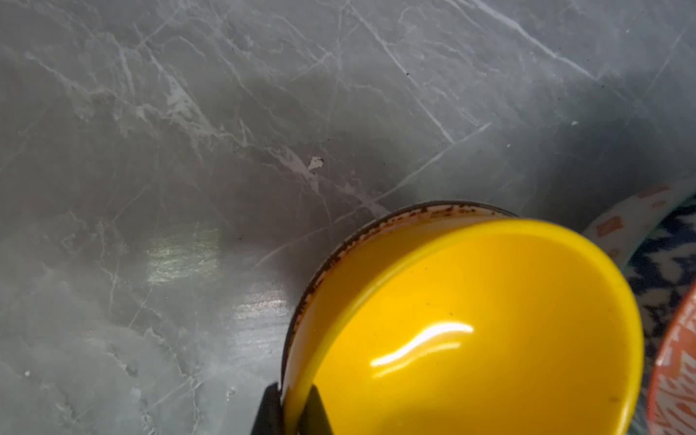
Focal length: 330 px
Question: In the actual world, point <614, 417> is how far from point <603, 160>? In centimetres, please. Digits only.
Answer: 12.9

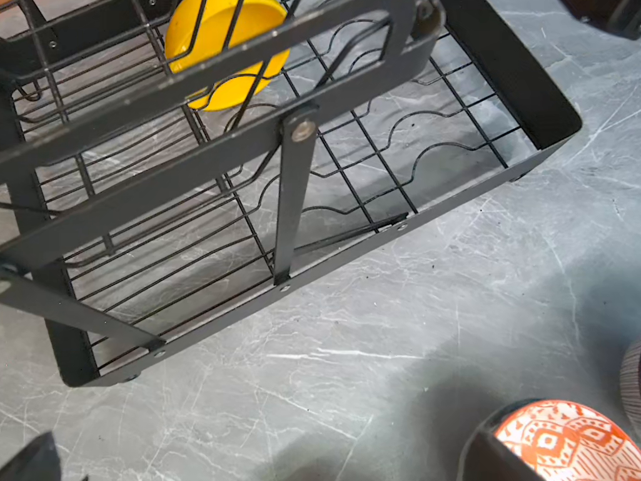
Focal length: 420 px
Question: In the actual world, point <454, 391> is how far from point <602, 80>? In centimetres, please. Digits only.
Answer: 32.0

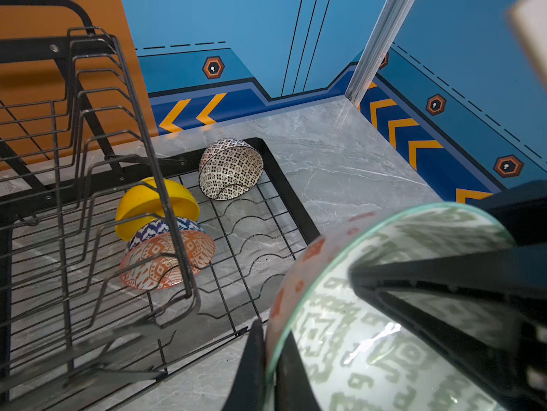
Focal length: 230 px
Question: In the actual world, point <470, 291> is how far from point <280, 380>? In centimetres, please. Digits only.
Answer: 7.8

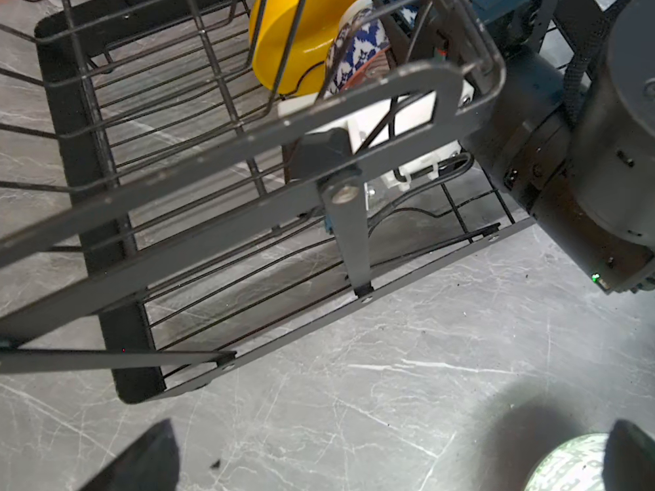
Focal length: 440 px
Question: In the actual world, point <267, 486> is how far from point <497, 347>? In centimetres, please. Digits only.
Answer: 19.1

